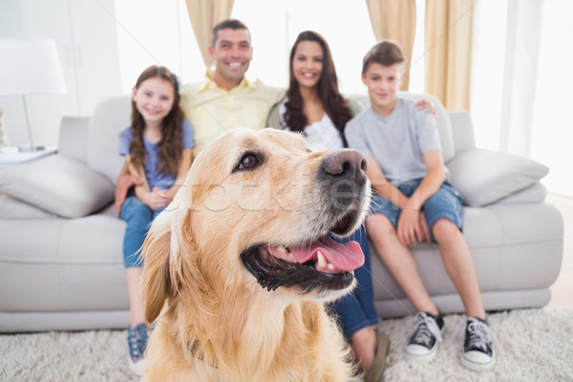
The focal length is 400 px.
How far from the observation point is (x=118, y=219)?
5.93ft

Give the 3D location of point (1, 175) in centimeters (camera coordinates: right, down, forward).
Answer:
(-124, -7, 174)

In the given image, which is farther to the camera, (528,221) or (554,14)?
(554,14)

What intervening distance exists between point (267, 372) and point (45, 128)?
433 cm

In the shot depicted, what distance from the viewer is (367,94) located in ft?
7.60

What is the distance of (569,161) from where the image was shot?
11.6 feet

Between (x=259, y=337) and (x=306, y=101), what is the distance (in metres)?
1.19

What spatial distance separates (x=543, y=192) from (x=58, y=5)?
4633 millimetres

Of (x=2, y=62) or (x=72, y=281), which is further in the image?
(x=2, y=62)

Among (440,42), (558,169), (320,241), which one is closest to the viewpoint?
(320,241)

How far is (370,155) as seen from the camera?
180 centimetres

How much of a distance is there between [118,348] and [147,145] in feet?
2.96

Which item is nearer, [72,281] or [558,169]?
[72,281]

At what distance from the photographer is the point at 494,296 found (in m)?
1.80

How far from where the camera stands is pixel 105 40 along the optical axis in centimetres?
407

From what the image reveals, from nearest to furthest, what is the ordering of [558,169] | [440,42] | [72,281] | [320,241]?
[320,241] → [72,281] → [440,42] → [558,169]

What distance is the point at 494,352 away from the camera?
152cm

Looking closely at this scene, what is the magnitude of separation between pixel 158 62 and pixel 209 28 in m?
0.31

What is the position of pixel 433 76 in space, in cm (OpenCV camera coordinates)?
(89, -69, 243)

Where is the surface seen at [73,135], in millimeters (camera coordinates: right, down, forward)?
(-1240, -324, 2318)

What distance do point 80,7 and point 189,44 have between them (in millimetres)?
2706

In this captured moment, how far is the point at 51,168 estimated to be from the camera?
6.37 ft

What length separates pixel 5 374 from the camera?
1466mm
